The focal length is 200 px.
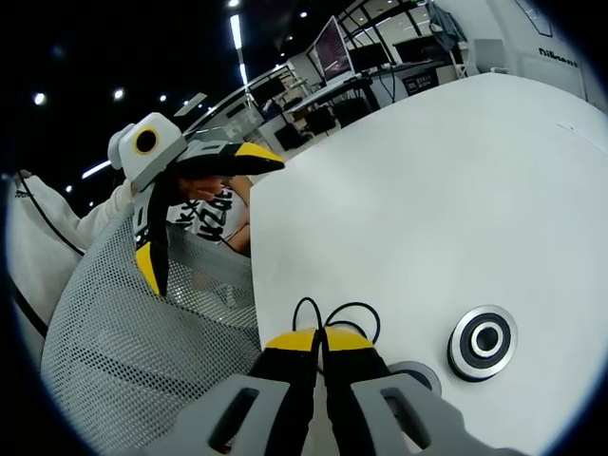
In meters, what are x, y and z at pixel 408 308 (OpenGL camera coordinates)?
(0.064, -0.051, -0.119)

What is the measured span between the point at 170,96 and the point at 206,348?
4.802 meters

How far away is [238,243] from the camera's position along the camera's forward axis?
619mm

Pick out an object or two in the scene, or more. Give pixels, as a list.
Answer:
- bare disc (484, 340)
- rings (353, 310)

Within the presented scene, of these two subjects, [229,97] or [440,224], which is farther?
[229,97]

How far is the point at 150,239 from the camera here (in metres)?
0.131

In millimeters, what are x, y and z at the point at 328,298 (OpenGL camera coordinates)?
(12, -53, -159)

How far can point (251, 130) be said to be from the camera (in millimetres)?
4368

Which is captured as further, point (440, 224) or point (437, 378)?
point (440, 224)

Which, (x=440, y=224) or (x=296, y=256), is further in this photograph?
(x=296, y=256)

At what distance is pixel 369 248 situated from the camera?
17.4 centimetres

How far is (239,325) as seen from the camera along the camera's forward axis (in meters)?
0.218

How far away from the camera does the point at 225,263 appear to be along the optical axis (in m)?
0.240

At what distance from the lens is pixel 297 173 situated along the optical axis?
0.390 meters

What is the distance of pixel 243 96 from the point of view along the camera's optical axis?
4.054 meters

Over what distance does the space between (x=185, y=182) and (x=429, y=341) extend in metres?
0.281

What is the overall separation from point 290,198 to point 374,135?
0.209 m

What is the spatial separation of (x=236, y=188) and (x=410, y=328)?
0.703 m
